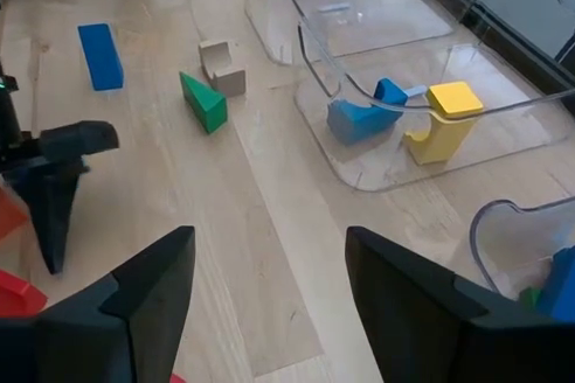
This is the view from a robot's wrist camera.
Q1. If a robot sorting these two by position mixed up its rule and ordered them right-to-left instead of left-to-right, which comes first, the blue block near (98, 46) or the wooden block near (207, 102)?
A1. the wooden block

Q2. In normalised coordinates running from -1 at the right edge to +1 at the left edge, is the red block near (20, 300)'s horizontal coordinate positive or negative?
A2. positive

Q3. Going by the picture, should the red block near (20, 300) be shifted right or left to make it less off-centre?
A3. right

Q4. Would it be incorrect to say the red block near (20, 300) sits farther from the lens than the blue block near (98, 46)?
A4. yes

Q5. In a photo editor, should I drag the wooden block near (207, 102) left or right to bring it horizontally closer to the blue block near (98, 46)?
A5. left

